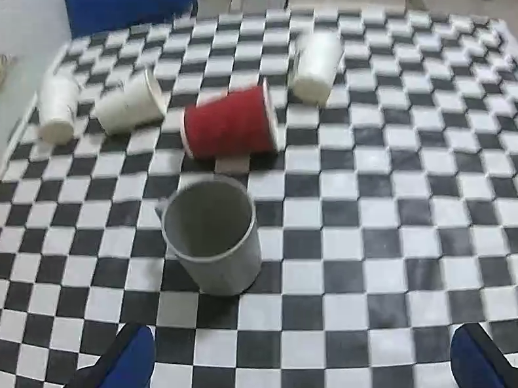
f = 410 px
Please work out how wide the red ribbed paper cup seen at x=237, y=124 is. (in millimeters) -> 70 mm
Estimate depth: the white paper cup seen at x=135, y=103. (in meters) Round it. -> Around 0.49 m.
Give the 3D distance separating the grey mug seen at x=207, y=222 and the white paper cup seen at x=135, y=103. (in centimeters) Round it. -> 23 cm or so.
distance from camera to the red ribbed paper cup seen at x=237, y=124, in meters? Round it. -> That's 0.45 m.
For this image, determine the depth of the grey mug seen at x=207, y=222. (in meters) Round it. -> Estimated at 0.38 m.
